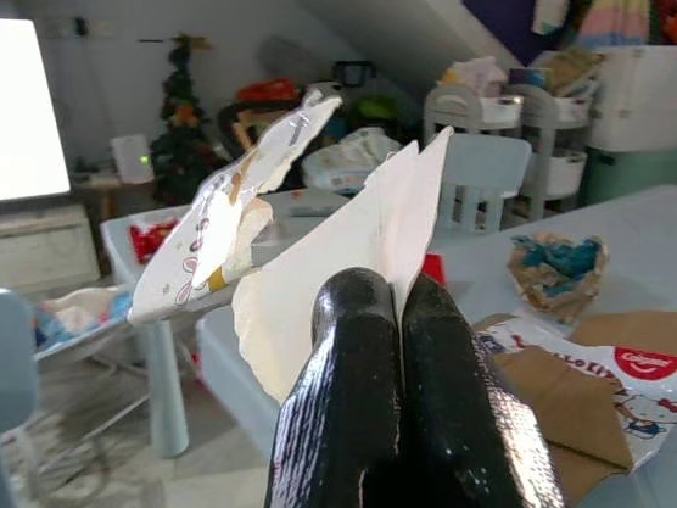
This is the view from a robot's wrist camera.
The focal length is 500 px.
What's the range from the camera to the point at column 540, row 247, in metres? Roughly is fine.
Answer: Roughly 0.40 m.
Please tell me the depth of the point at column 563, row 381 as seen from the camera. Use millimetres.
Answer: It's 270 mm away.
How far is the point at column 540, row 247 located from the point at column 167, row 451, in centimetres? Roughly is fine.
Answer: They're about 110 cm apart.
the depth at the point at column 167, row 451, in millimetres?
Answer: The depth is 1205 mm.
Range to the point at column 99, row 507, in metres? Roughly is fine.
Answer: 1.09 m or so.
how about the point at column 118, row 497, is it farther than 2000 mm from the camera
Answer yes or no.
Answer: No
